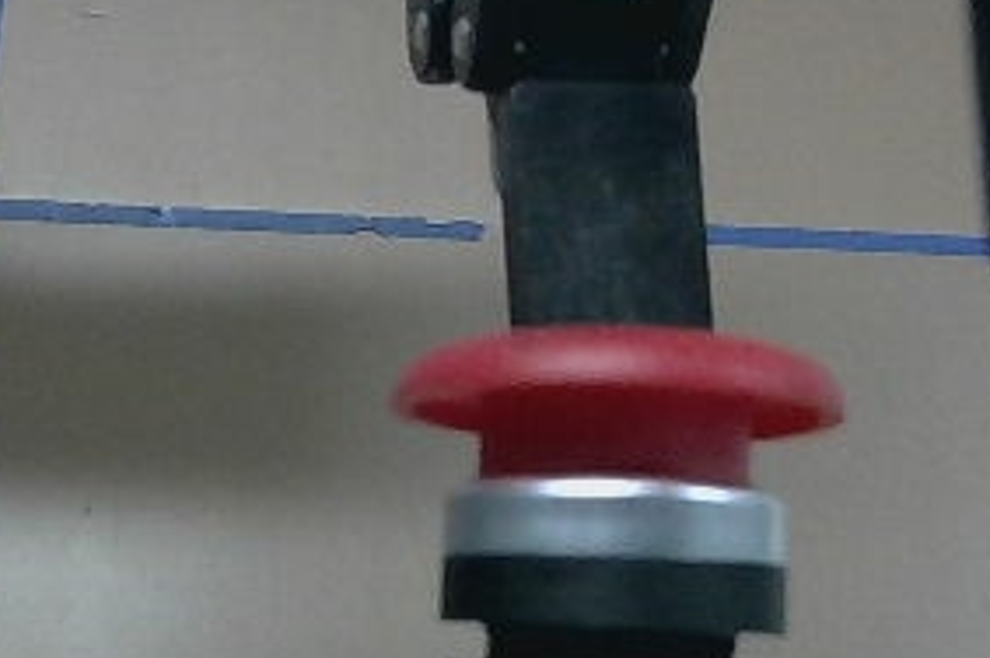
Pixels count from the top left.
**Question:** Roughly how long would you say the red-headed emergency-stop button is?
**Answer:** 4.2 centimetres

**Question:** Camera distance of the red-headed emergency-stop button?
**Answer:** 14.4 centimetres

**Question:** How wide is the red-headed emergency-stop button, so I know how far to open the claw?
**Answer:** 1.3 centimetres

